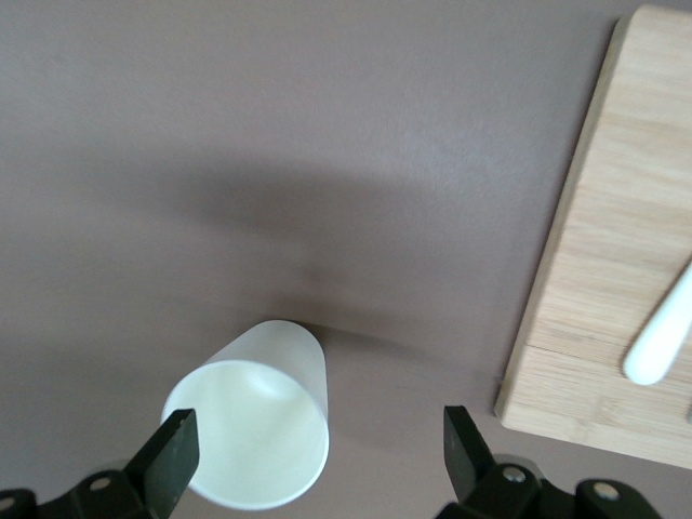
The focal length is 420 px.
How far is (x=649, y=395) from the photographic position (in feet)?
0.801

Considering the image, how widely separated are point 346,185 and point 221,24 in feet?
0.364

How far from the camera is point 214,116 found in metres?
0.237

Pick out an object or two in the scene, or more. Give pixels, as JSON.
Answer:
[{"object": "cup", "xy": [254, 434]}]

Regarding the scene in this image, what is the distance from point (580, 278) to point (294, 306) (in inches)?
6.54

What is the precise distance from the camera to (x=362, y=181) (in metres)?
0.241

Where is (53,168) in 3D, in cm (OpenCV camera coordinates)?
(-17.6, -5.5, 24.7)

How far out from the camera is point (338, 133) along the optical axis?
9.30 inches

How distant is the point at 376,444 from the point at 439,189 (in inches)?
6.64

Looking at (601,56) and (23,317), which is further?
(23,317)

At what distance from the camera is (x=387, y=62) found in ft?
0.746

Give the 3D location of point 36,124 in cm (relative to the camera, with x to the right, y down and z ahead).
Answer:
(-18.2, -8.0, 24.2)

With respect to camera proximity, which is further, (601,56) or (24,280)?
(24,280)

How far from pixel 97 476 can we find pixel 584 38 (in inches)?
11.08

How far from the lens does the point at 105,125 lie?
241 mm

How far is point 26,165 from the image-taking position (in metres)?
0.247

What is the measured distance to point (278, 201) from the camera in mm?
245
